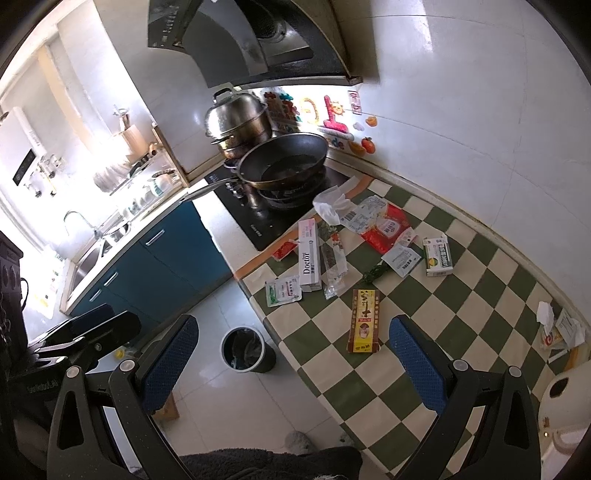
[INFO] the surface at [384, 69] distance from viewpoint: 387 mm.
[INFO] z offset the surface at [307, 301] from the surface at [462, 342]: 179 mm.
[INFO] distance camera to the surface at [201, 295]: 1593 mm.
